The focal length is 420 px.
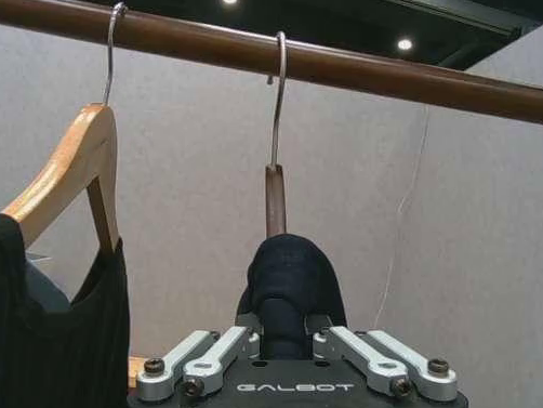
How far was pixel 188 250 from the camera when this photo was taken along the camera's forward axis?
3.252 feet

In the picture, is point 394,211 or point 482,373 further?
point 394,211

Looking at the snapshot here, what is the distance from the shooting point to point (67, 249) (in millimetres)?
955

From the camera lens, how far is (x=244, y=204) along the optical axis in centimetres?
100.5

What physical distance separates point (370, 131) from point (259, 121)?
27.9cm

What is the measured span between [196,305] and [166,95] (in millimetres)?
496

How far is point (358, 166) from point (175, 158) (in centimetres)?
44.4

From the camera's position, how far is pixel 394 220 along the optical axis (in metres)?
1.074

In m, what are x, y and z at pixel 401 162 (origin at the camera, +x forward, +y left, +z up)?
(1.080, -0.327, 0.102)

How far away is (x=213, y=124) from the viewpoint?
3.306 ft

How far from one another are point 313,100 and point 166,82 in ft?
1.151

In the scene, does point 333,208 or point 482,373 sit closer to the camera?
point 482,373

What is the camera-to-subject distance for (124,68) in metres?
0.983

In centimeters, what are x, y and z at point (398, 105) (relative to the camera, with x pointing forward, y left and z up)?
(109.2, -32.0, 24.7)

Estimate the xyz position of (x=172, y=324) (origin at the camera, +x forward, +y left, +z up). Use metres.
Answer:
(0.983, 0.233, -0.284)

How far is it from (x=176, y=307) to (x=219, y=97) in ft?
1.656

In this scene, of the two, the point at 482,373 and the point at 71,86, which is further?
the point at 71,86

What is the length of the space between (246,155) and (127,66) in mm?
338

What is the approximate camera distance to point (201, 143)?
1.004 m

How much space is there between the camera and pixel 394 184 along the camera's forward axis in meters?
1.075

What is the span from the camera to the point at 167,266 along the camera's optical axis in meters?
0.983
